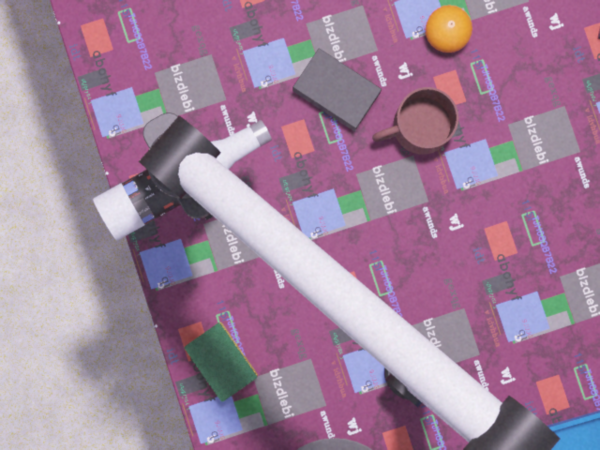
Q1. From the camera, how far is the sponge at (221, 361)? A rough figure will do.
A1. 1.7 meters

Q2. Is the box at (337, 89) in excess of 4.2 meters from the lens? Reply YES or NO.
A2. NO

Q3. Is the spot at (178, 351) or the spot at (408, 357) the nearer one?
A3. the spot at (408, 357)

